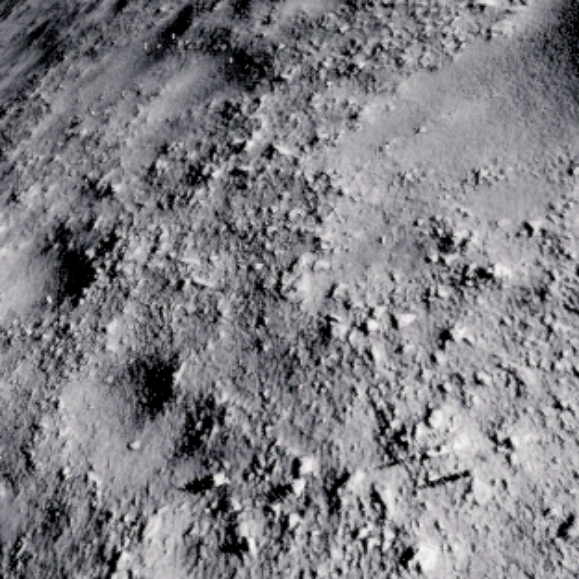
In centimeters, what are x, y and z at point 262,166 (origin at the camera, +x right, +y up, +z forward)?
(-17, 71, 377)

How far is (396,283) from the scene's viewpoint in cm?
262

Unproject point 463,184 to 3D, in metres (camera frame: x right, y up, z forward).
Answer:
(0.81, 0.46, 2.93)

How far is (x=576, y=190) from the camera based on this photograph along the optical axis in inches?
105

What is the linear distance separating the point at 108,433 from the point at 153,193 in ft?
6.41

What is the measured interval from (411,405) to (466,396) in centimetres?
20

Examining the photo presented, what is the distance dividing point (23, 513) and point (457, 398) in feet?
6.15

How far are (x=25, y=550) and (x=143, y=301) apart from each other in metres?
1.41

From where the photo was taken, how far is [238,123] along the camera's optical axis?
430cm

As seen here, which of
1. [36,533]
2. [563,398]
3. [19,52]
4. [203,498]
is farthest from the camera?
[19,52]

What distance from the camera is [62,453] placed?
8.53 feet

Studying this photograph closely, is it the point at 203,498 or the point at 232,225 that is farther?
the point at 232,225

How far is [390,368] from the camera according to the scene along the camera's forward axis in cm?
230

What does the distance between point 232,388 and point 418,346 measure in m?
0.79

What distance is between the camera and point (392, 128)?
11.5 ft

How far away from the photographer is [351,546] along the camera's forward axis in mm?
1824

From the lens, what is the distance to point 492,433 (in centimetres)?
197

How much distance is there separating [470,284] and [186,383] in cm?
129

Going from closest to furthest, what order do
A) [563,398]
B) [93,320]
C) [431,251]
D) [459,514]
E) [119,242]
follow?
[459,514], [563,398], [431,251], [93,320], [119,242]

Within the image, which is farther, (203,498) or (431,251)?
(431,251)

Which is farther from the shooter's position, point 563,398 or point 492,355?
point 492,355

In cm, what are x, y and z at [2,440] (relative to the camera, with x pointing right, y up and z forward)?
(-142, -76, 282)

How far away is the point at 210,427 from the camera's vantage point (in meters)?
2.39
